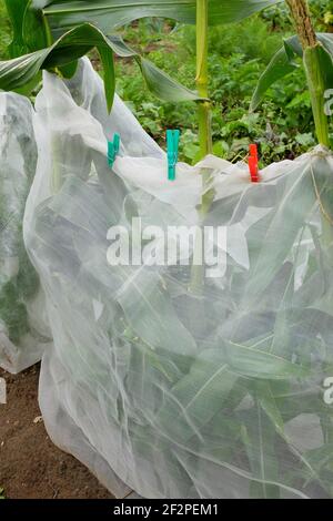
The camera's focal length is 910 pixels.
Input: How big is the teal clothespin at column 172, row 152 along its longest side, in cm?
Output: 8 centimeters
Input: Give me the depth of the red clothespin at column 253, row 164. (Unit: cm)
Output: 135 centimeters
